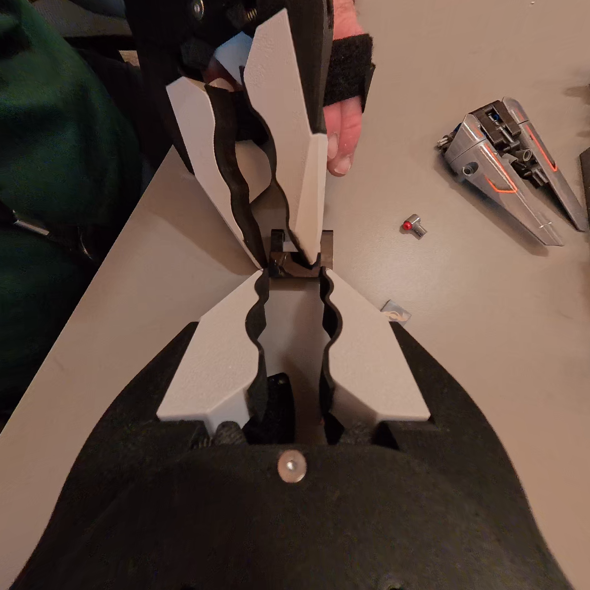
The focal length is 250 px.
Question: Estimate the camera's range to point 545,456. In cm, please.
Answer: 13 cm

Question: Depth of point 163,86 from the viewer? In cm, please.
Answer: 12 cm

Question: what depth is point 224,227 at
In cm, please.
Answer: 18 cm

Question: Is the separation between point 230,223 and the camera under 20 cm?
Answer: Yep

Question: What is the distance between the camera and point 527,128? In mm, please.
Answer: 173 mm

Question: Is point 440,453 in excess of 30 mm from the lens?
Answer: Yep

